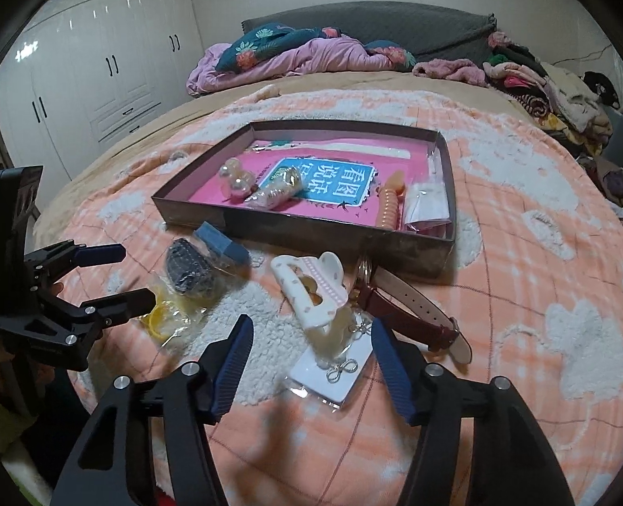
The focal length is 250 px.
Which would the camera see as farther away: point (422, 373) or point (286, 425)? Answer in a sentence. From the camera's viewpoint, the farther of point (422, 373) and point (286, 425) is point (286, 425).
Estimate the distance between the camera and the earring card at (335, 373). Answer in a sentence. In camera coordinates, the earring card at (335, 373) has a depth of 0.131 m.
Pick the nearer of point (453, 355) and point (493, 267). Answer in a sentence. Out of point (453, 355) and point (493, 267), closest to the camera is point (453, 355).
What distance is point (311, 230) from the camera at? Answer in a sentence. The distance from the camera to point (311, 230) is 0.180 m.
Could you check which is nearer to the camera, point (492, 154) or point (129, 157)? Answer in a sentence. Of the two, point (492, 154) and point (129, 157), the one nearest the camera is point (492, 154).
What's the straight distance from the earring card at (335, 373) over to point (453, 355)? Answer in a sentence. The earring card at (335, 373) and point (453, 355) sit about 0.076 m from each other.
